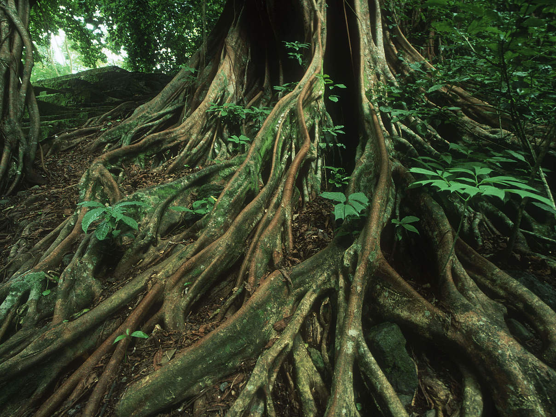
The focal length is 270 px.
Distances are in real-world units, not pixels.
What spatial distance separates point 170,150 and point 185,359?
2882mm

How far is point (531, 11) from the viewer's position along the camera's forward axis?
4.89 ft

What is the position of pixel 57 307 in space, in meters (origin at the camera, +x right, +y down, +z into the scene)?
(-1.59, 0.72, 1.96)

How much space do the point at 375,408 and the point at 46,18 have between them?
34.1 ft

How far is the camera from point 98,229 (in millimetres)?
2113

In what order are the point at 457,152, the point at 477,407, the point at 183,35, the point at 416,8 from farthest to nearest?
the point at 183,35, the point at 416,8, the point at 457,152, the point at 477,407

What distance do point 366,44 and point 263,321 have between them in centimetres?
406

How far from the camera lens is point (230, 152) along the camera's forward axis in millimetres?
3738

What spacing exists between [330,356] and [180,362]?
0.93 meters

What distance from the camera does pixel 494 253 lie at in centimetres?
204

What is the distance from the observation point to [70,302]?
2.00 m

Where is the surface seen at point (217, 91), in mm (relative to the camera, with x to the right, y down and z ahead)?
(-922, -1778, 4133)

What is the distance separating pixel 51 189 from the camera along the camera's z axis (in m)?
3.79

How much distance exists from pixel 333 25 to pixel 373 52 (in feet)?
4.61

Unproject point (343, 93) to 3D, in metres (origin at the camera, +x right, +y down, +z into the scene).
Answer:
(1.09, -1.91, 4.49)

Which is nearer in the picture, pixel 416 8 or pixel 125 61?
pixel 416 8

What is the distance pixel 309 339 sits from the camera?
6.10ft

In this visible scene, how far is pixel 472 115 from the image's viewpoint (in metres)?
3.09

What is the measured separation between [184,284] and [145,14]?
9242 mm

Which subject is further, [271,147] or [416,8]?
[416,8]

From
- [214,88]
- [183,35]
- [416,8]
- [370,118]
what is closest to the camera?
[370,118]

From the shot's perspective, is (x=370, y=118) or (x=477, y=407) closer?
(x=477, y=407)

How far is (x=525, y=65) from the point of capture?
177 centimetres
